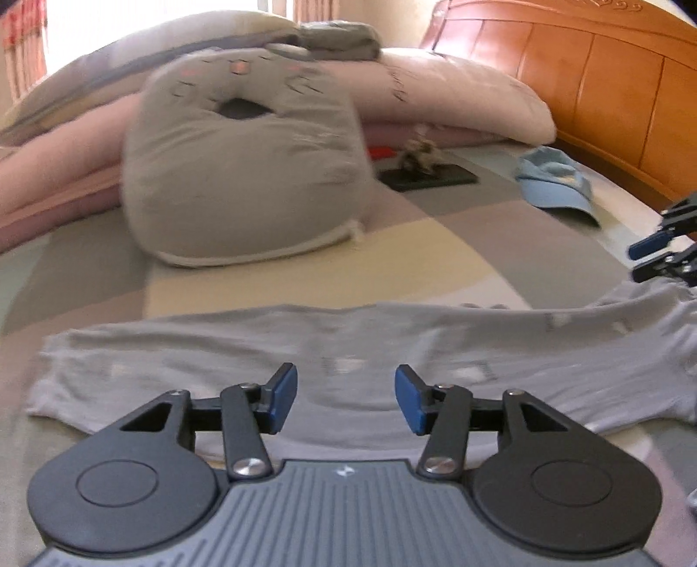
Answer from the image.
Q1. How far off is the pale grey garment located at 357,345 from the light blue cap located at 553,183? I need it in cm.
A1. Roughly 46.1 centimetres

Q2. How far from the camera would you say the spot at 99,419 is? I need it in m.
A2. Roughly 0.179 metres

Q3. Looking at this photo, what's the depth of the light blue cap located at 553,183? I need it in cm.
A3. Roughly 44.9 centimetres

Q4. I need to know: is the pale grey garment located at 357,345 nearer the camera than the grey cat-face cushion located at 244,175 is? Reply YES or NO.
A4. YES

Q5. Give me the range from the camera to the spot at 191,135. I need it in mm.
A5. Roughly 307 millimetres

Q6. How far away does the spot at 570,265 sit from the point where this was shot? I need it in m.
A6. Roughly 0.329 metres

